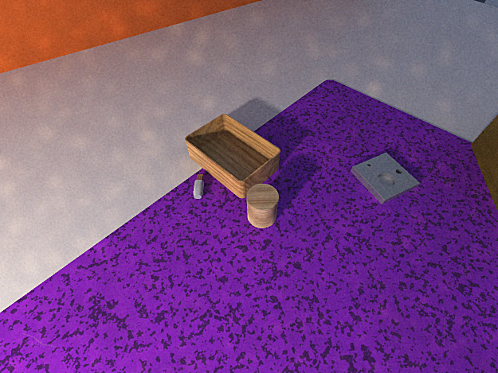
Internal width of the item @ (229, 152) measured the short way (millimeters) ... 77 mm
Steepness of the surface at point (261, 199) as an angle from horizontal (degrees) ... 0°
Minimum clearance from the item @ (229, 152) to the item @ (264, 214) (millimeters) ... 17 mm
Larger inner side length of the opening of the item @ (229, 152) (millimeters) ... 116 mm
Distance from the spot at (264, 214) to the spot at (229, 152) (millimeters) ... 145 mm
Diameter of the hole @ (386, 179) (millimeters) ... 23 mm
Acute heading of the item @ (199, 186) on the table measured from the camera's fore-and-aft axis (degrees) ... 1°
